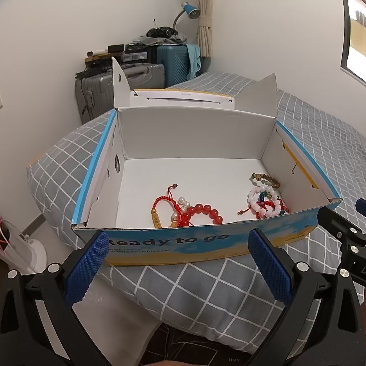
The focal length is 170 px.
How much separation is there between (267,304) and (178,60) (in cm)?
113.9

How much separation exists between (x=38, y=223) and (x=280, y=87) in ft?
6.016

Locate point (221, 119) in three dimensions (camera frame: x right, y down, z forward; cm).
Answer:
(7.5, -12.4, 31.9)

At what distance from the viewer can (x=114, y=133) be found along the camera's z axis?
0.876 feet

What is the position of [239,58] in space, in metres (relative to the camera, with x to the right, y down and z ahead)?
(0.422, -0.914, 0.984)

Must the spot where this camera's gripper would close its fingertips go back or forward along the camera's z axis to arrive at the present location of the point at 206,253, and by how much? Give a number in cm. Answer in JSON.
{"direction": "forward", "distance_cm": 6.8}

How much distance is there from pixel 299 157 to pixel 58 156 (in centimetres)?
53.7

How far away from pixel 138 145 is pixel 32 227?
95.3cm

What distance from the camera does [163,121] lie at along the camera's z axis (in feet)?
1.005

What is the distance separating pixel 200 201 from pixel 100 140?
190mm

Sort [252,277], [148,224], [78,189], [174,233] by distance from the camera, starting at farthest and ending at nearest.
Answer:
[78,189]
[148,224]
[252,277]
[174,233]

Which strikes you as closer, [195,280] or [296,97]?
[195,280]

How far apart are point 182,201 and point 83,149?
0.281 meters

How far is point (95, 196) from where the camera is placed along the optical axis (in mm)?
175

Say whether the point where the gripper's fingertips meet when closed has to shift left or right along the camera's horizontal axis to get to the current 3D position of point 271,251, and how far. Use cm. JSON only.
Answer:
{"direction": "right", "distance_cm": 5.2}

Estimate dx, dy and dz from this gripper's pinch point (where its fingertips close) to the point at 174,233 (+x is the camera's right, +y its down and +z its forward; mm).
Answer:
(-4, 7, 13)

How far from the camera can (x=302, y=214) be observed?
165mm

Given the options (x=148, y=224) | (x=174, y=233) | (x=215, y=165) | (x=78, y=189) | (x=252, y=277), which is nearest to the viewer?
(x=174, y=233)

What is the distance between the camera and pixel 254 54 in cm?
90.4

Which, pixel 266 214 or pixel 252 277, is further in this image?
pixel 266 214

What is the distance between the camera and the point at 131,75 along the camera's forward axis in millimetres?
679

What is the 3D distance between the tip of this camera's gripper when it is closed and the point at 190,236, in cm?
2.8

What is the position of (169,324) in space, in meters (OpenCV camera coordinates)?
(-0.019, 0.220, 0.203)

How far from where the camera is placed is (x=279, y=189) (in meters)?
0.336

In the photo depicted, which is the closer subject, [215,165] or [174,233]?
[174,233]

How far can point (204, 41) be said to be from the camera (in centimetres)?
89.8

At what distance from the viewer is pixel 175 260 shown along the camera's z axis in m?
0.209
